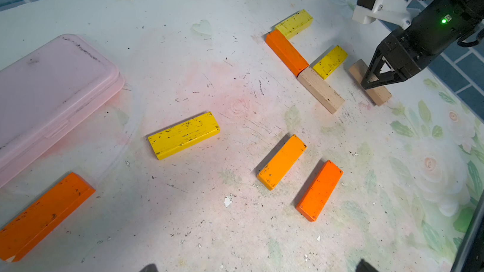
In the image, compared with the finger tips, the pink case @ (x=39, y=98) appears higher.
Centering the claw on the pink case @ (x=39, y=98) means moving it 9.7 inches left and 1.5 inches up.
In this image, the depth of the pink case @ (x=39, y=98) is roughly 8.9 inches.
